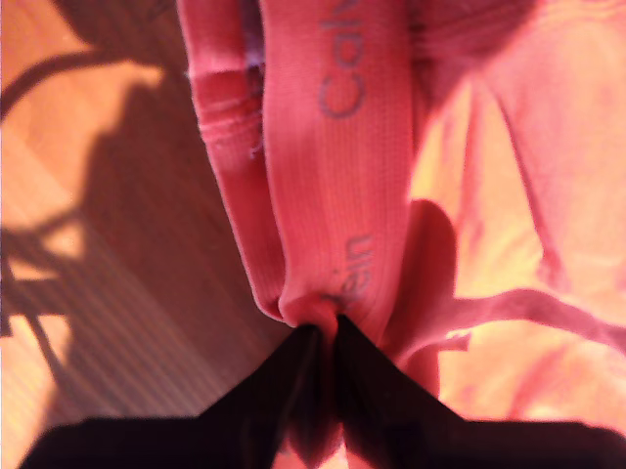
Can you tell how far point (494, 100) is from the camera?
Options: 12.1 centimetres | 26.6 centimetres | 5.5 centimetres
12.1 centimetres
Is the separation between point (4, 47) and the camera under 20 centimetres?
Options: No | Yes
Yes
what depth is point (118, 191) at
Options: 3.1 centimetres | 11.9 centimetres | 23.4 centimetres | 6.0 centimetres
11.9 centimetres
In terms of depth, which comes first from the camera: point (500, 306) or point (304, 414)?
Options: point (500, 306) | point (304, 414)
point (304, 414)
